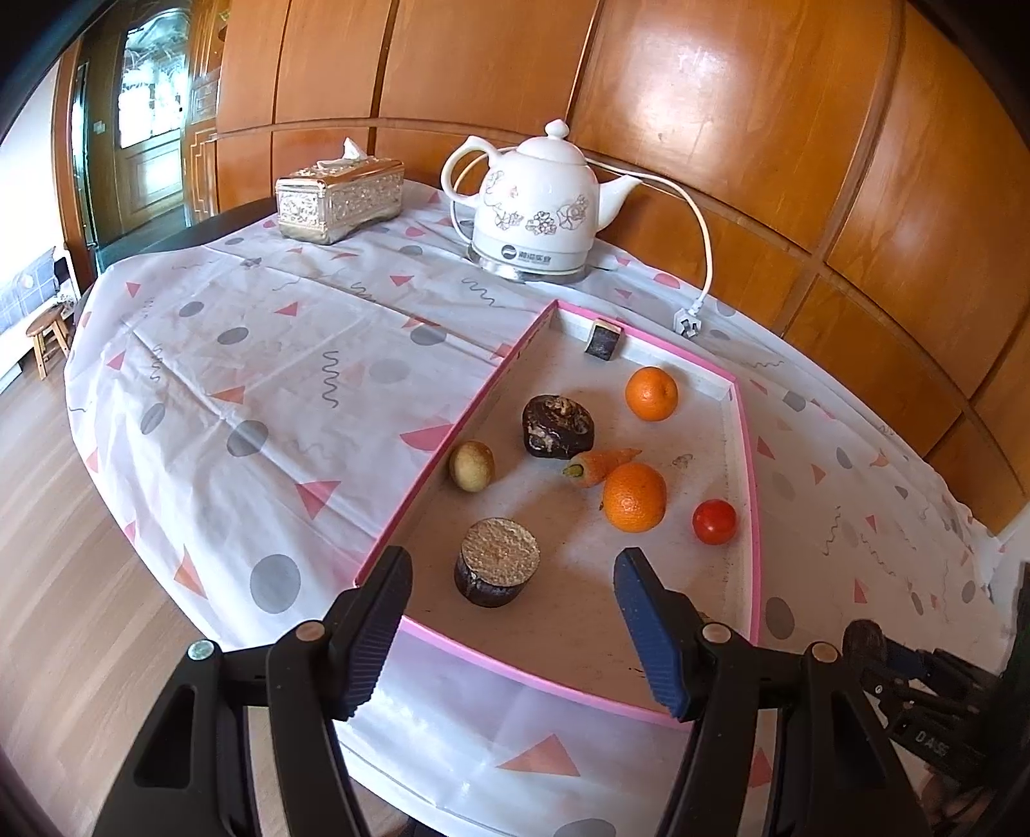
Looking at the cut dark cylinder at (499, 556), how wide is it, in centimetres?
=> 3.2 cm
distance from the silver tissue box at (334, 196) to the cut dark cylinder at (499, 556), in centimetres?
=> 48.5 cm
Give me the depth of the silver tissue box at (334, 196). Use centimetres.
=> 39.2 cm
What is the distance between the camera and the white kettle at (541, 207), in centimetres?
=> 36.1 cm
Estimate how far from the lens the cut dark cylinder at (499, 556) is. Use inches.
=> 6.6 in
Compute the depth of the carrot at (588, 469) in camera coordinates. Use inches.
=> 8.6 in
